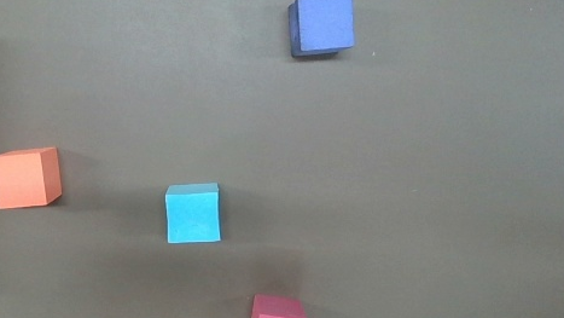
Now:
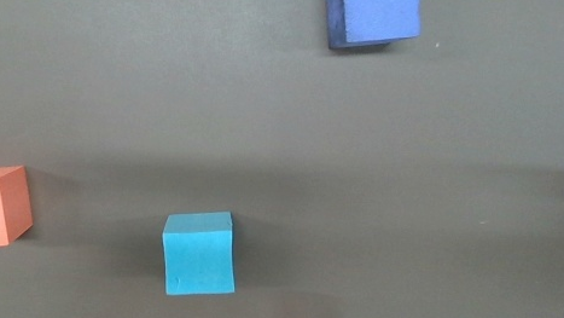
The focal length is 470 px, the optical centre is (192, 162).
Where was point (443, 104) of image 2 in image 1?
[379, 99]
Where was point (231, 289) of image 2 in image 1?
[217, 238]
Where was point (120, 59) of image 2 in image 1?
[132, 64]
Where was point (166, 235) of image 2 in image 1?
[167, 196]
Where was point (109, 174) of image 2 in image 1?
[123, 153]
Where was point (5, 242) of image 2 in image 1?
[44, 202]
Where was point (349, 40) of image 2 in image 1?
[303, 49]
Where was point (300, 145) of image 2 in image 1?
[270, 130]
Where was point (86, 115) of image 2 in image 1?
[106, 107]
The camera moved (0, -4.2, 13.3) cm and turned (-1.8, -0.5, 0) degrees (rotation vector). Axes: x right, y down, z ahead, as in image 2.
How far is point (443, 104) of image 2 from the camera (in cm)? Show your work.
Same point in image 1: (379, 99)
Lens distortion: small
Without the rotation = (379, 99) rotated by (1.8, 0.5, 0) degrees = (385, 84)
Disparity in x = 385 - 443 = -58 px
Pixels from centre = 385 - 192 = 193 px
Depth = (focal length · move right - pixels from centre · move ahead) / disparity = (470 · 0 - 193 · 13.3) / (-58) = (0 - 2566.9) / (-58) = -2566.9 / (-58) = 44.3 cm
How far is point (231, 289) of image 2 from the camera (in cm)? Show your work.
Same point in image 1: (217, 238)
Lens distortion: small
Without the rotation = (217, 238) rotated by (1.8, 0.5, 0) degrees = (221, 223)
Disparity in y = 223 - 289 = -66 px
Pixels from centre = 223 - 162 = 61 px
Depth = (focal length · move down - pixels from centre · move ahead) / disparity = (470 · (-4.2) - 61 · 13.3) / (-66) = (-1974 - 811.3) / (-66) = -2785.3 / (-66) = 42.2 cm
